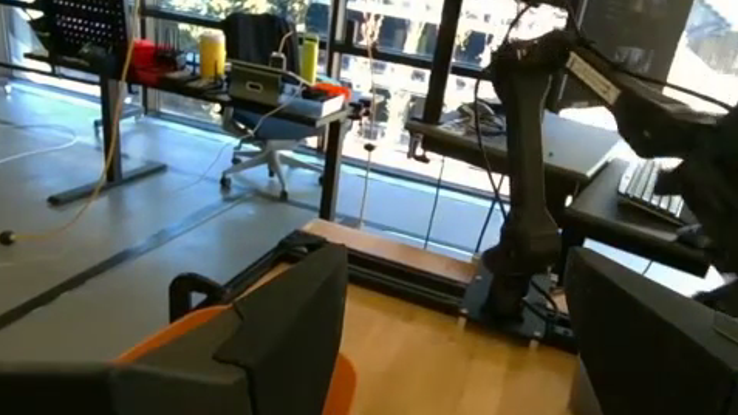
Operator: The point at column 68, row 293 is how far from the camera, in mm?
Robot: 2146 mm
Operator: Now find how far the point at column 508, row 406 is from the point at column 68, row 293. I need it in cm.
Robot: 206.7 cm
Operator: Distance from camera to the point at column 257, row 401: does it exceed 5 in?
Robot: Nope
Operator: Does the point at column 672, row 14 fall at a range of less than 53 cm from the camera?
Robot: Nope
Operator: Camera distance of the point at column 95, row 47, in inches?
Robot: 91.6 in
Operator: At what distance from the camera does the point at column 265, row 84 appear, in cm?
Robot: 219.7 cm
